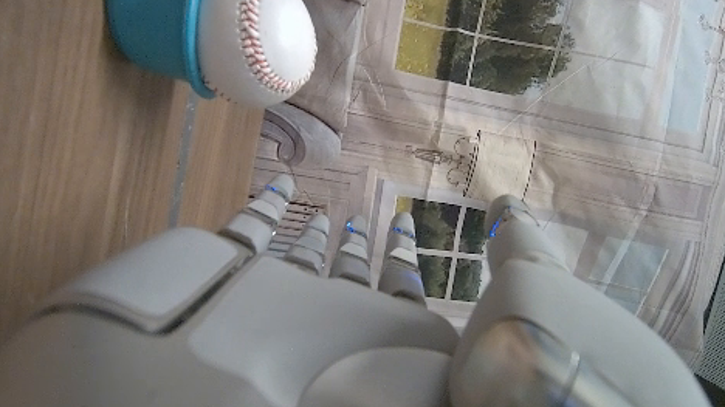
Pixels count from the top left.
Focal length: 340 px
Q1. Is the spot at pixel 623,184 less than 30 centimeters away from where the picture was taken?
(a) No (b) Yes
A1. a

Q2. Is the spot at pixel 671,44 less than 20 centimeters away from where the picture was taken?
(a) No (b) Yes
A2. a

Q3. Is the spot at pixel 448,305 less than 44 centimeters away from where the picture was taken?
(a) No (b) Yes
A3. a

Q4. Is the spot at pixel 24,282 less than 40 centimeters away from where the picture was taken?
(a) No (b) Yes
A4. b

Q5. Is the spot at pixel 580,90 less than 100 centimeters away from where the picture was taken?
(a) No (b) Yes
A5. b

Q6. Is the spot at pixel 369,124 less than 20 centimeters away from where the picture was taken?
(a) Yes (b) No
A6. b

